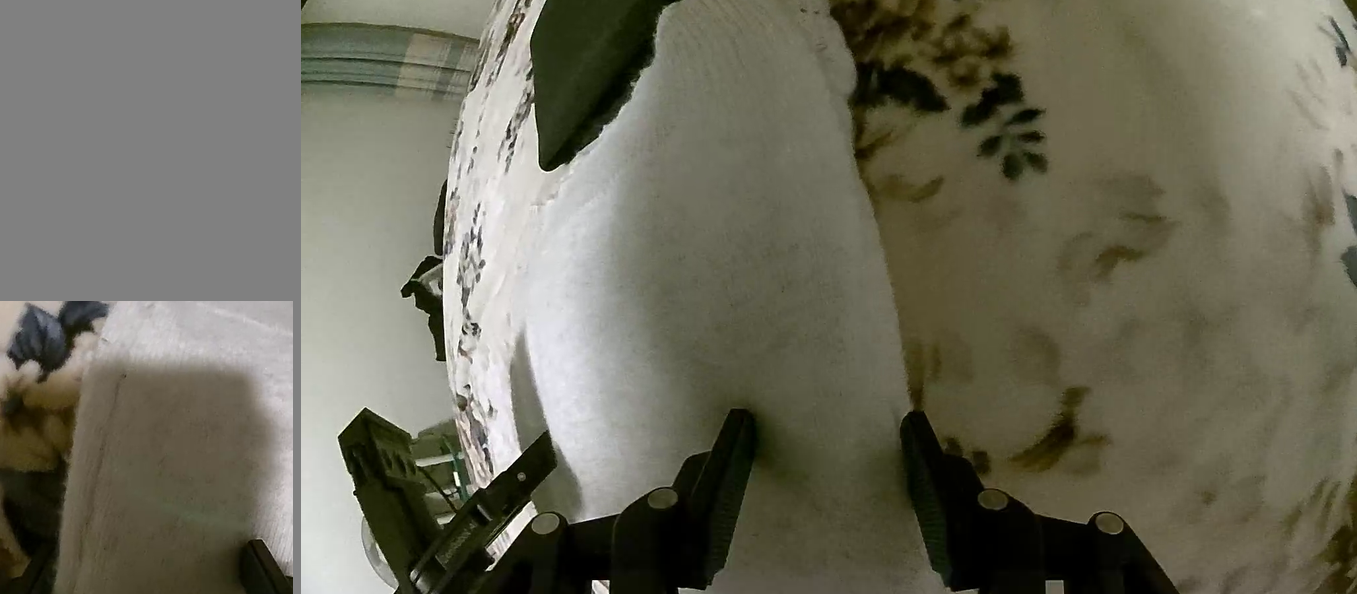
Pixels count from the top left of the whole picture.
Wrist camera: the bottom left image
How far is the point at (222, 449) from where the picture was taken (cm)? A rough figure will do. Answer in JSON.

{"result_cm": 14}

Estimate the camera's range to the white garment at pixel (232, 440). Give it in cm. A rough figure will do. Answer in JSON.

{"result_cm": 15}

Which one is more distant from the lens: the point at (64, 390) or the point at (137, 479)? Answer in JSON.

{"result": "point at (64, 390)"}

